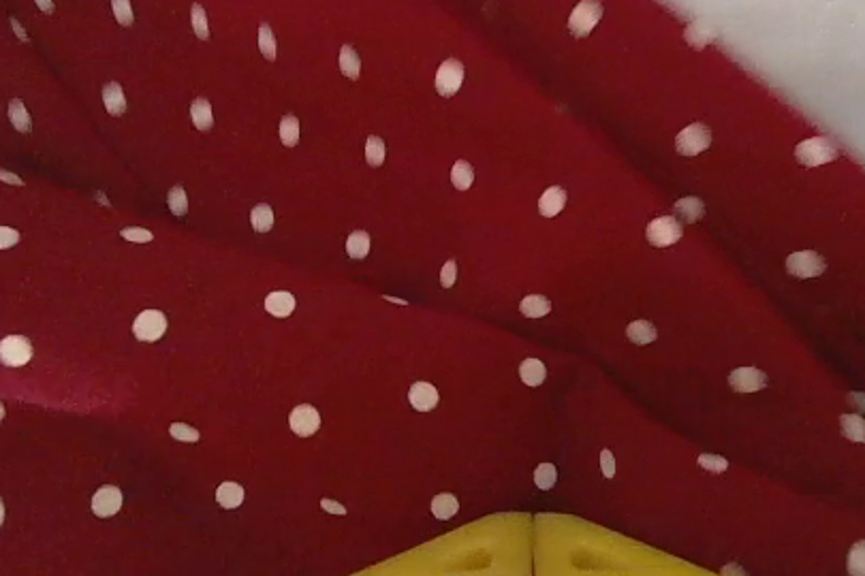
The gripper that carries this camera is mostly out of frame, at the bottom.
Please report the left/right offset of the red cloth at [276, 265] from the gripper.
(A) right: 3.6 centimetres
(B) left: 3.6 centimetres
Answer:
B
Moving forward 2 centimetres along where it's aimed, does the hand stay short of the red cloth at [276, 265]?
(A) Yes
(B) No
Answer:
A
